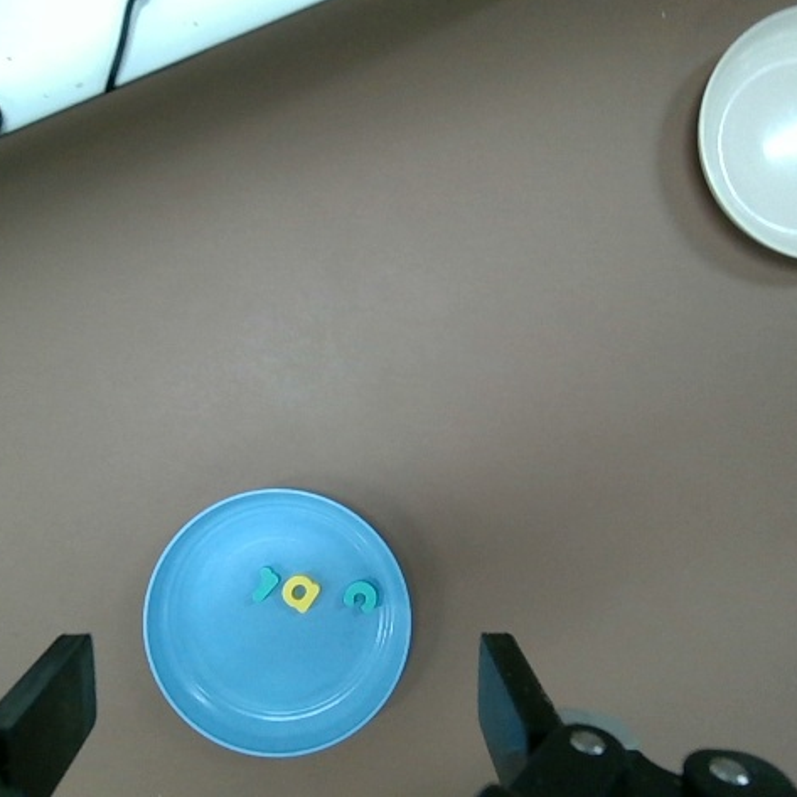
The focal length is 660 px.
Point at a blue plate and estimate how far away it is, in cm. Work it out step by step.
Pixel: (275, 679)
Endpoints: (144, 622), (410, 622)
Size in the image = 410 - 144 = 266 px
Physical size ≈ 19.8 cm
Distance = focal length · physical size / size in the image = 660 · 19.8 / 266 = 49.1 cm
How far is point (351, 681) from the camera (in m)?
0.494
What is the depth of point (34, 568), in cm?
50.7
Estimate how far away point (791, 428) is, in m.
0.508
